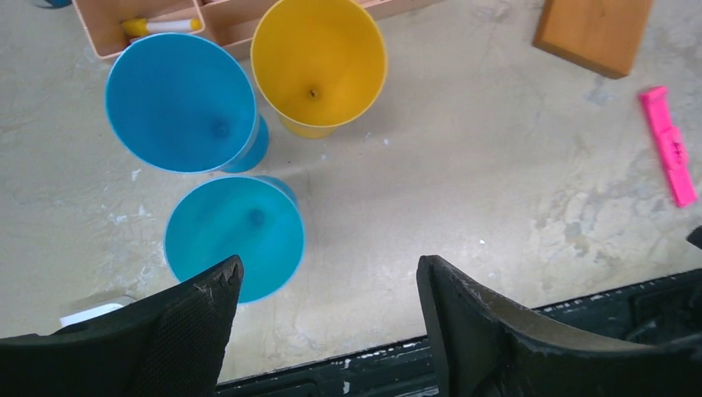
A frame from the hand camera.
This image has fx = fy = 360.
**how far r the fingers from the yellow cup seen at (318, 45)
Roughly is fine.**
Something like 20 centimeters.

